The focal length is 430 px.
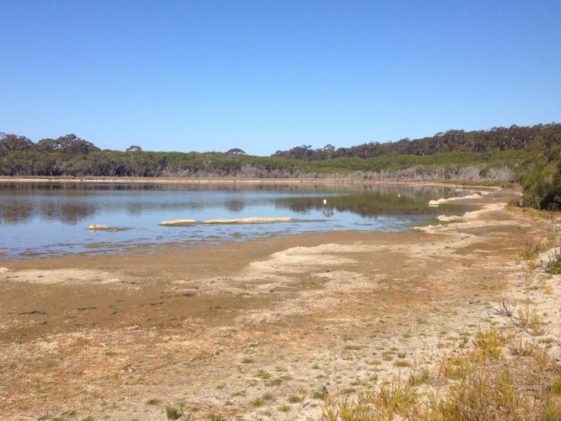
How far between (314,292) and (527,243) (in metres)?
12.2

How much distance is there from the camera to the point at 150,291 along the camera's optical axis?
40.0 feet

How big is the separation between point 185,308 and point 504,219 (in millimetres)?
28926

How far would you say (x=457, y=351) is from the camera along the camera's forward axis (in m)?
7.04

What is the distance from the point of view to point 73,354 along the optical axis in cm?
745

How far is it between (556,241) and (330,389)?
52.7 ft

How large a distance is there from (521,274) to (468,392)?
33.1ft

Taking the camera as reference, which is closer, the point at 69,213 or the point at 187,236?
the point at 187,236

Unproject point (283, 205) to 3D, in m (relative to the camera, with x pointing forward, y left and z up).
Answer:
(51.33, -0.38, 0.57)

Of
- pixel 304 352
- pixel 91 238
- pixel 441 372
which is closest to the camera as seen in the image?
pixel 441 372

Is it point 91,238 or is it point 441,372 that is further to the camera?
point 91,238

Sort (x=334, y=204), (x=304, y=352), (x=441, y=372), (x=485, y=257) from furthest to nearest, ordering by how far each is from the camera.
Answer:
(x=334, y=204)
(x=485, y=257)
(x=304, y=352)
(x=441, y=372)

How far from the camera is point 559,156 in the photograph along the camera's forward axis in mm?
36008

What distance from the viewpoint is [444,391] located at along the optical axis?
5.53 meters

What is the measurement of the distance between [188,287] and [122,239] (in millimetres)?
12988

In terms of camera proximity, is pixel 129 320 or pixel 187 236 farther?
pixel 187 236

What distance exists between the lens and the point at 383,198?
62.9 meters

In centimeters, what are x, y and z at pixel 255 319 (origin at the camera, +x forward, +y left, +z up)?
(958, 56, -242)

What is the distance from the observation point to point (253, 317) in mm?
9717

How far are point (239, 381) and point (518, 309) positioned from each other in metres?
6.63

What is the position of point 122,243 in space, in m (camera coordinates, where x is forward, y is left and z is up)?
(23.04, 8.44, -1.75)

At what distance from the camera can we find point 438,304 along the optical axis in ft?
34.9

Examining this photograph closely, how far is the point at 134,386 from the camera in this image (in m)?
6.15
